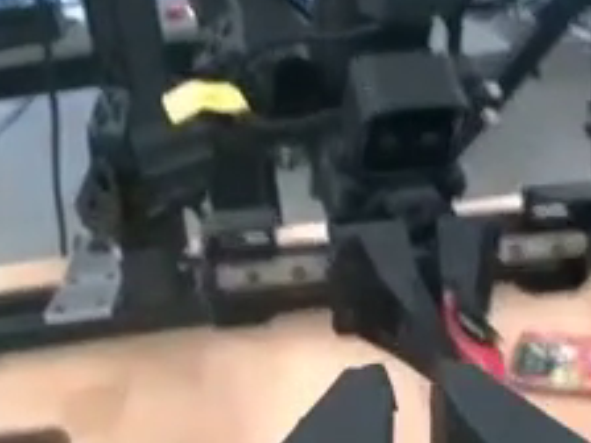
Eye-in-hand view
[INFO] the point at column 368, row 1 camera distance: 39.6 cm
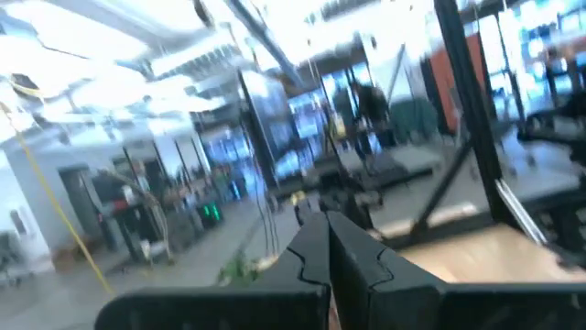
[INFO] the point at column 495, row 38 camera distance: 371.5 cm
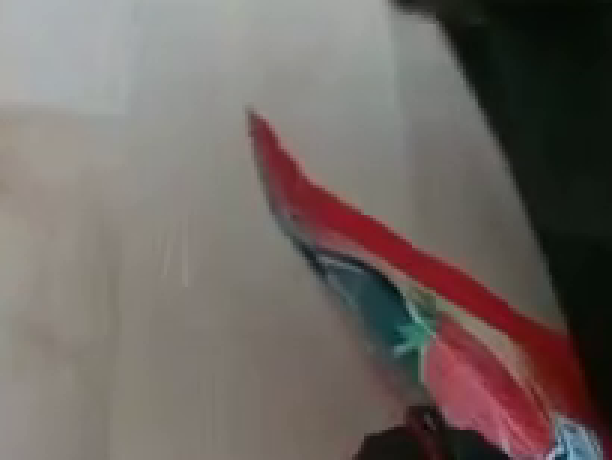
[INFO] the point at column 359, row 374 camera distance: 13.3 cm
